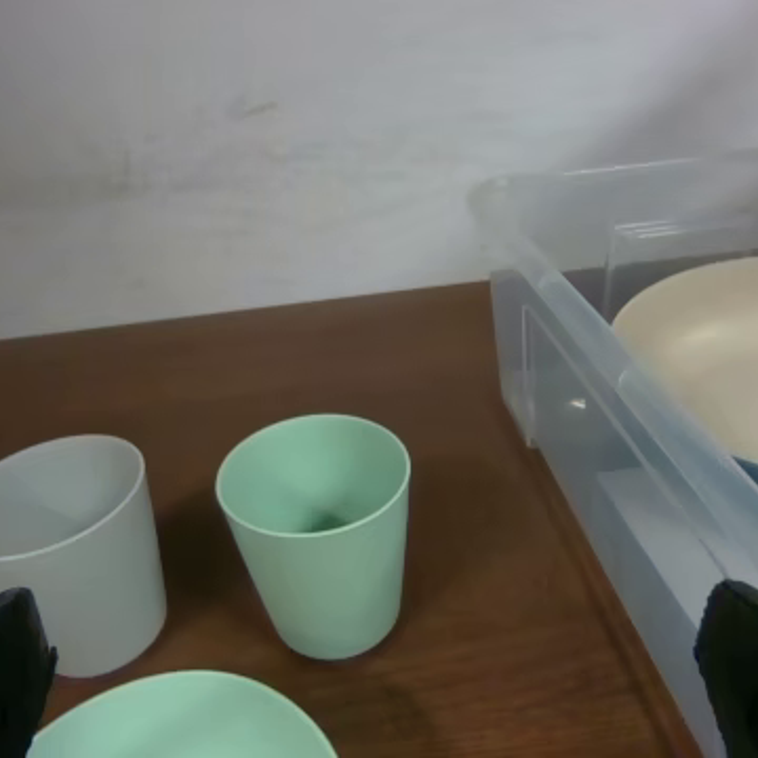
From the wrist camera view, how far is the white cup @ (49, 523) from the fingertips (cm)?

Close to 26.5 cm.

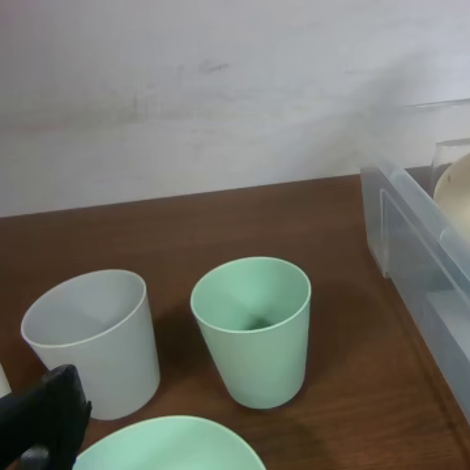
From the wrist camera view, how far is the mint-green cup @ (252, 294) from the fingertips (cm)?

Close to 22.1 cm.

